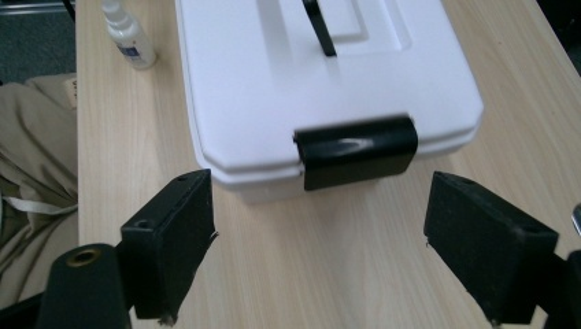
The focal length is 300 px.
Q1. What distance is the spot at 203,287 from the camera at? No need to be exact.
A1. 27 cm

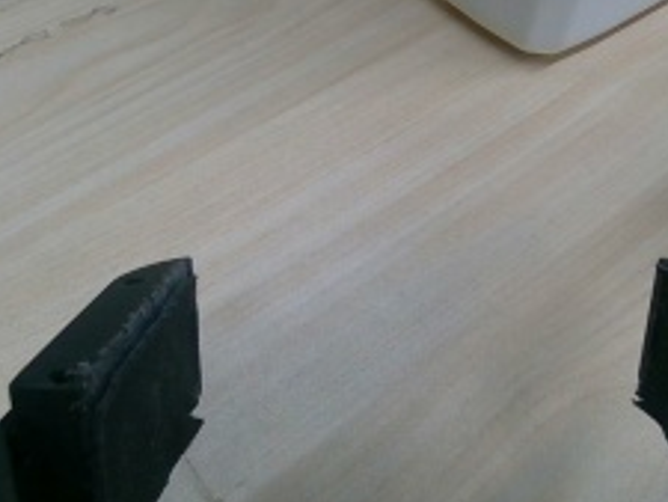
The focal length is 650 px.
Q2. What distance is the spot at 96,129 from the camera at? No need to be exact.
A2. 19 cm

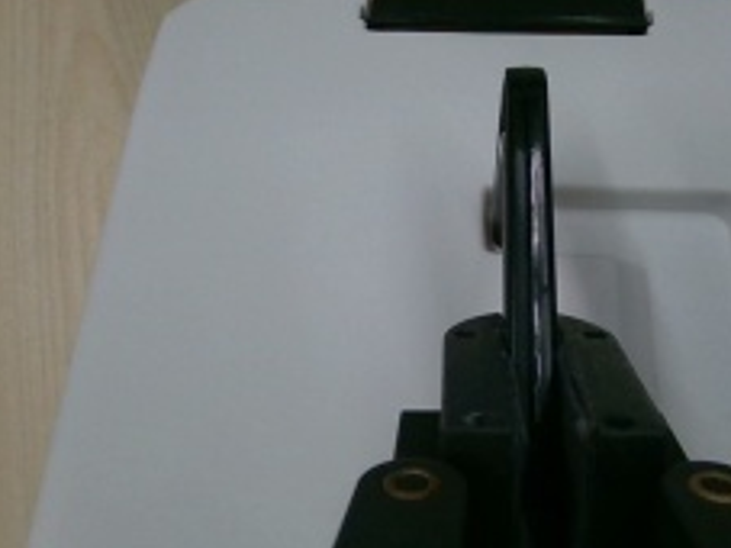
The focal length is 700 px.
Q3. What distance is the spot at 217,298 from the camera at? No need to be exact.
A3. 17 cm

